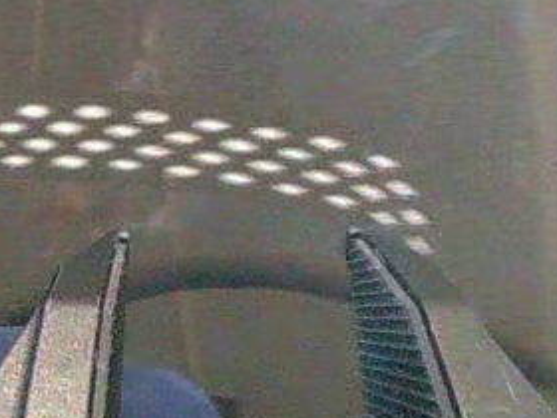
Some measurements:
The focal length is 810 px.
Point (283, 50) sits 29.2 centimetres from the camera.
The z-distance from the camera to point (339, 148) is 29.4 centimetres.
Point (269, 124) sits 29.7 centimetres from the camera.
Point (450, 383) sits 8.3 centimetres from the camera.
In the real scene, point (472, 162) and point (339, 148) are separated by 4.5 centimetres, point to point.
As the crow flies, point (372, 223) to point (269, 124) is 5.1 centimetres.
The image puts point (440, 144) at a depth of 28.7 centimetres.
